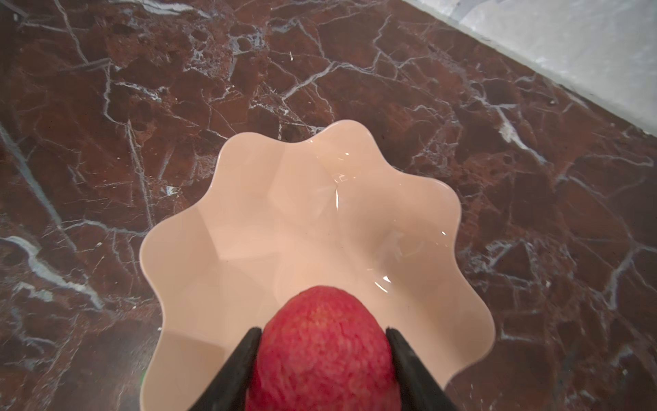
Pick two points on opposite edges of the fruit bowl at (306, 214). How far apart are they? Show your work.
Real size ≈ 23.5 cm
Edge pixels: (146, 276), (453, 248)
Size in pixels = √((453 − 146)² + (276 − 248)²) = 308 px
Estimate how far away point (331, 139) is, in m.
0.201
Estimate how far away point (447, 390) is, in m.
0.218
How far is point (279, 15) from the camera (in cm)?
29.8
